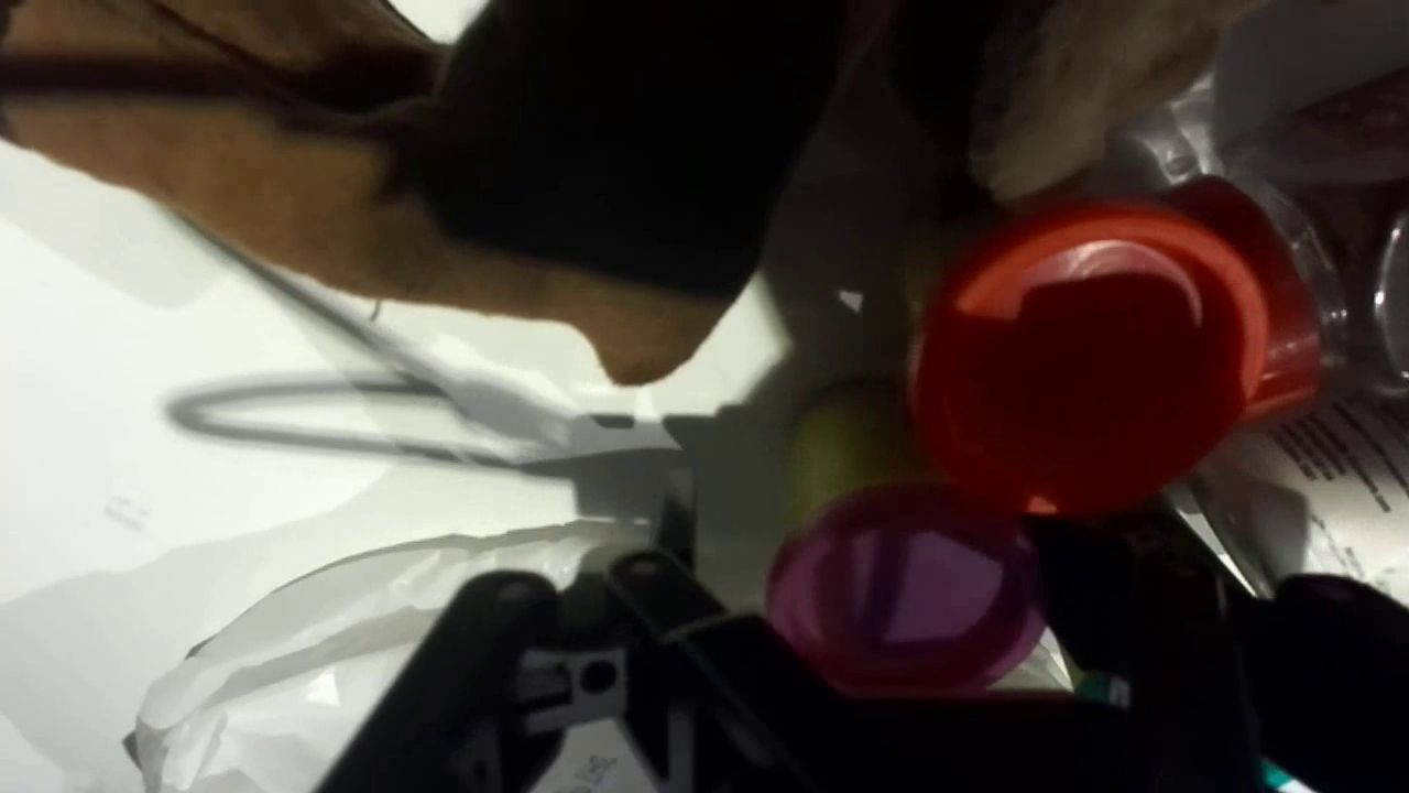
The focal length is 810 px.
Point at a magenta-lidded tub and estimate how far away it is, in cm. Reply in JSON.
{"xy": [907, 594], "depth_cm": 13.4}
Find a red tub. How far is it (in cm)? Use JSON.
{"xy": [1083, 365], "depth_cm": 11.5}
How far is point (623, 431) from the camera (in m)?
0.195
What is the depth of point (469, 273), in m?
0.120
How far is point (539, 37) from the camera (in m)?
0.107
